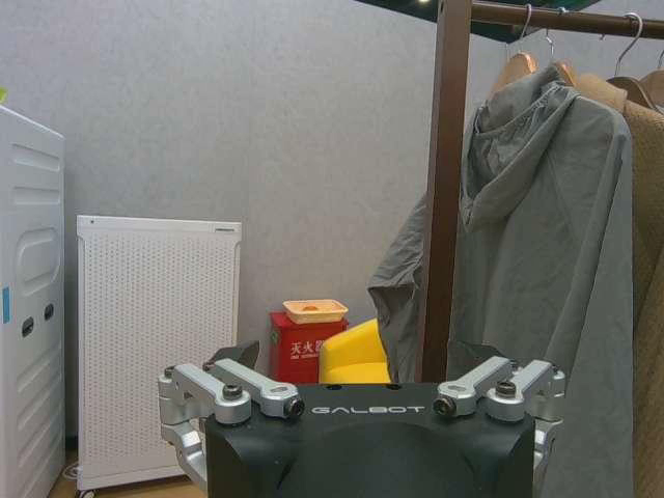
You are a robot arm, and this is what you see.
Between the red box seen at 293,348 and the spot at 307,111, the distance is 1.17 meters.
The distance of the spot at 233,322 from the spot at 79,481 is about 0.75 meters.
Of the spot at 79,481 and the spot at 358,55, the one nearer the lens is the spot at 79,481.
The range from the camera to the spot at 2,305 is 1.01 meters.
The red box seen at 293,348 lies at roughly 1.58 meters from the camera.
The spot at 358,55 and the spot at 2,305 are 1.84 meters apart.
The spot at 574,385 is at a depth of 0.41 meters.
